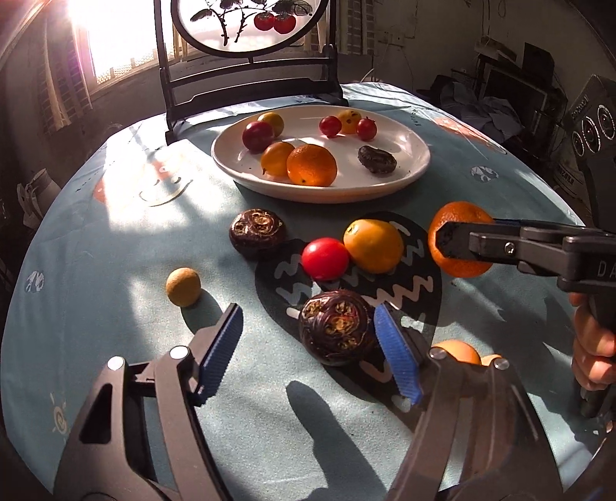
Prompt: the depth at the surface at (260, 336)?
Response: 13.6cm

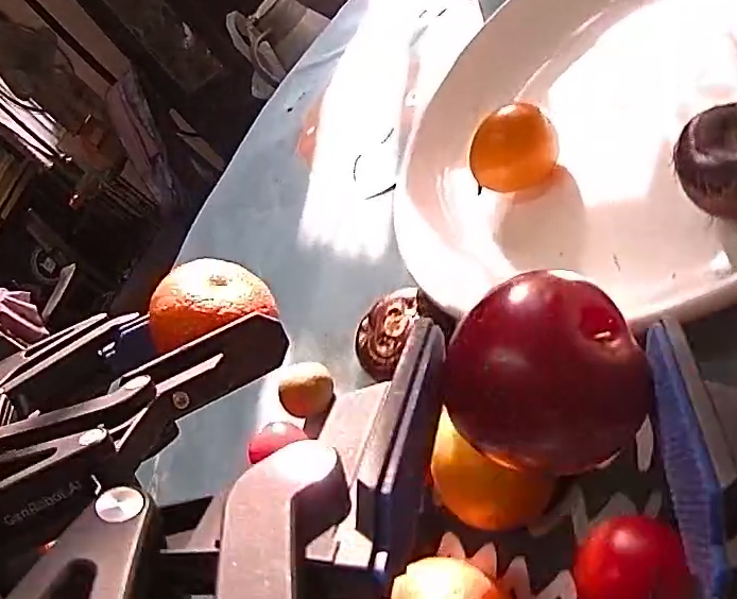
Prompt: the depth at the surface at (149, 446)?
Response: 16.9cm

